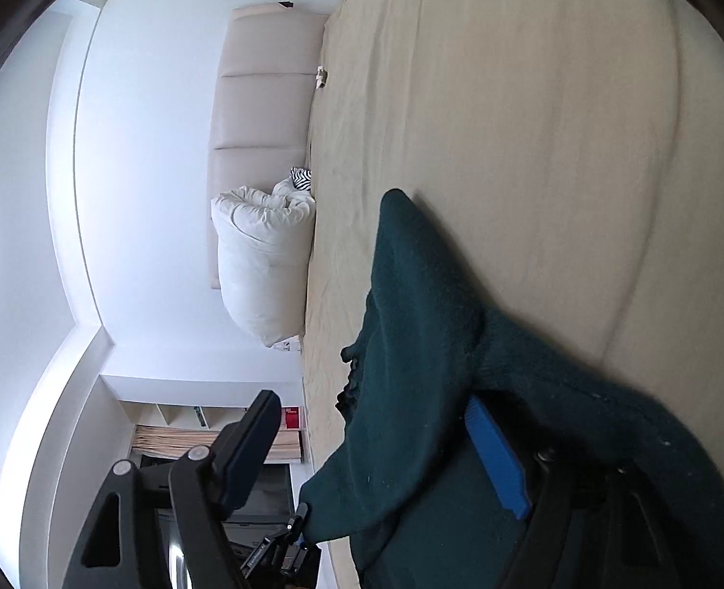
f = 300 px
- camera range to point (287, 161): 1.53 meters.
- which nearer point (363, 267) or point (143, 230): Point (363, 267).
- d_depth(point (204, 296), point (488, 128)): 1.84 meters.
- point (308, 159) depth value: 1.46 meters.
- point (478, 81) / point (204, 296) distance: 2.21 meters.
- point (478, 81) distance from viewpoint: 0.11 meters.
